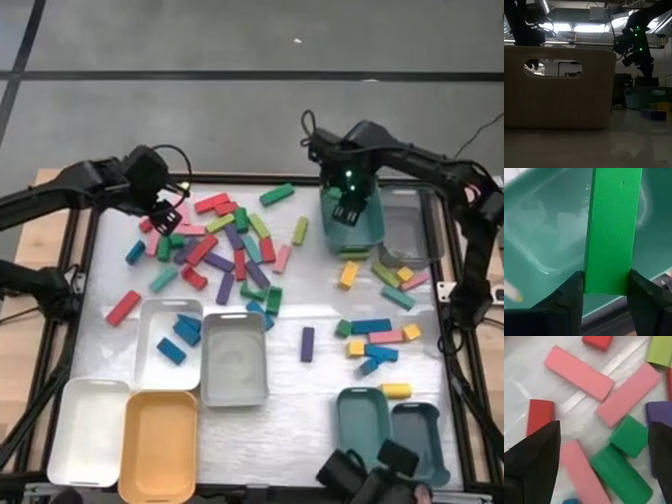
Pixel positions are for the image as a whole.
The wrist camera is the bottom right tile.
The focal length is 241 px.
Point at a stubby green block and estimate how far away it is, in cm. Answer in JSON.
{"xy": [630, 436], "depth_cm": 22.3}
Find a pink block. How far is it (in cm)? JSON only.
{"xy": [578, 372], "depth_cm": 25.1}
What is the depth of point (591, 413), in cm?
26.0
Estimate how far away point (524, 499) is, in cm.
6.1
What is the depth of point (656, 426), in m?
0.10
